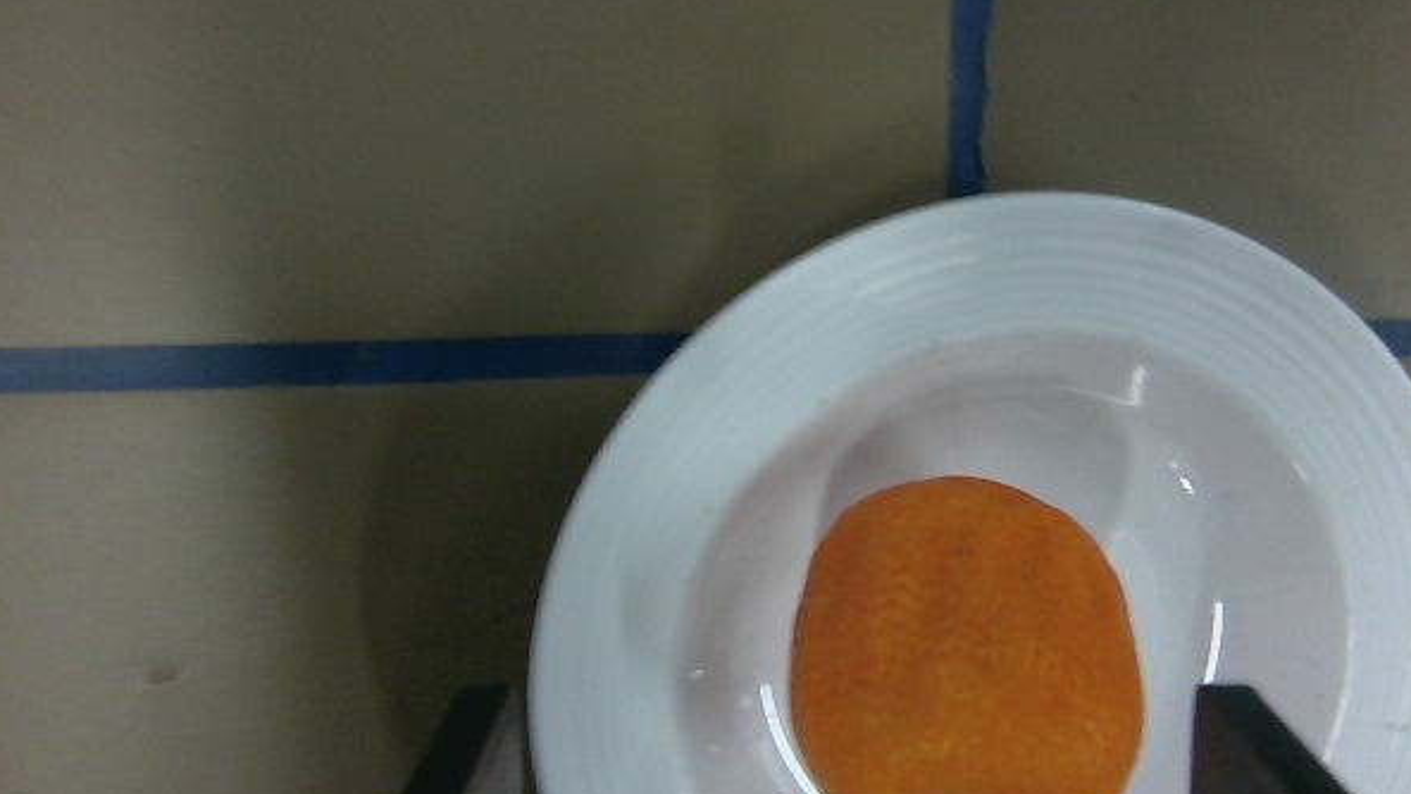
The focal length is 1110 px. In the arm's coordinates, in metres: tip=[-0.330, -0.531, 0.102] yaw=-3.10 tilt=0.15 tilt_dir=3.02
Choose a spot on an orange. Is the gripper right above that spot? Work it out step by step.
Orange: at (968, 704)
Where the gripper would land: (760, 523)
Offset right in the image: about 0.029 m
Offset up in the image: about -0.017 m
Image right, in the arm's axes = (cos(yaw), sin(yaw)) = (cos(-3.10), sin(-3.10)) = (-0.999, -0.042)
Image up, in the arm's axes = (-sin(yaw), cos(yaw)) = (0.042, -0.999)
Move = offset right * image right + offset up * image up = 0.029 * (-0.999, -0.042) + (-0.017) * (0.042, -0.999) = (-0.030, 0.016) m
New position = tip + move = (-0.330, -0.531) + (-0.030, 0.016) = (-0.360, -0.515) m
Length of the move = sqrt((-0.030)^2 + 0.016^2) = 0.034 m
Lined up (within 0.02 m)? 0.034 >= 0.02, so no
